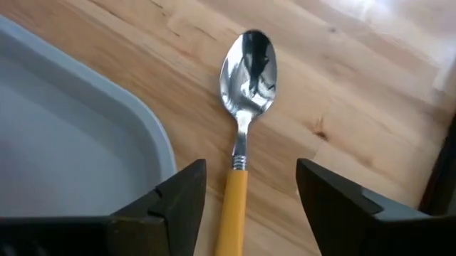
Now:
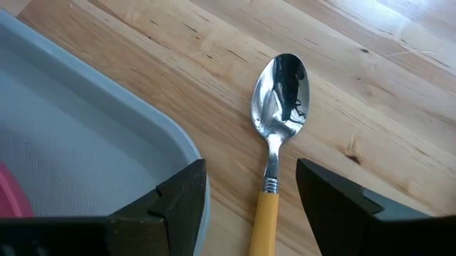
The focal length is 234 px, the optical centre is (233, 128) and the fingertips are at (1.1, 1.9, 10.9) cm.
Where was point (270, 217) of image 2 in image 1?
[239, 195]
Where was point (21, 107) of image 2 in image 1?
out of view
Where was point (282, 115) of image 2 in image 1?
[250, 93]
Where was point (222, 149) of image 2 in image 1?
[189, 127]
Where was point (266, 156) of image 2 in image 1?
[235, 133]
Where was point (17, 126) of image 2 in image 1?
out of view
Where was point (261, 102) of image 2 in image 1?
[229, 79]
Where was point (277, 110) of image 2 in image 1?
[245, 88]
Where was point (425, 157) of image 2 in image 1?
[388, 132]
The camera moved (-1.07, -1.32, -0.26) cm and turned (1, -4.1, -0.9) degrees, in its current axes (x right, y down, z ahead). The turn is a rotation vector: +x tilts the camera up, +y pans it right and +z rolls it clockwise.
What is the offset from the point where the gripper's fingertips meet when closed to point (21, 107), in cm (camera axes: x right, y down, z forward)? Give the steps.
Match in image 1: out of view, so can't triangulate
Estimated depth: about 17.3 cm
Right of the camera: about -16.0 cm
Down from the camera: about -1.5 cm
Offset = (right, down, depth) - fingertips = (-16.0, -1.5, 17.3) - (1.1, 1.9, 10.9) = (-17.1, -3.4, 6.4) cm
If I closed now, would that point be between the fingertips? no
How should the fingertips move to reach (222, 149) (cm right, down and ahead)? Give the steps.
Match in image 1: (189, 127)
Lens distortion: small
With the camera's turn undone = (189, 127) rotated by (-1, 4.1, 0.9) degrees = (206, 131)
Shift in y = 131 - 149 = -18 px
Pixels from centre = 131 - 128 = 3 px
Depth = (focal length * move down - pixels from centre * move ahead) / shift = (234 * (-1.32) - 3 * (-0.26)) / (-18) = (-308.88 - (-0.78)) / (-18) = -308.1 / (-18) = 17.1 cm
Right of the camera = (x - centre x) * depth / focal length = (222 - 233) * 17.1 / 234 = -0.8 cm
Down from the camera = (y - centre y) * depth / focal length = (149 - 128) * 17.1 / 234 = 1.5 cm
Offset = (right, down, depth) - fingertips = (-0.8, 1.5, 17.1) - (1.1, 1.9, 10.9) = (-1.9, -0.4, 6.2) cm
If I closed now, would that point be between the fingertips? no
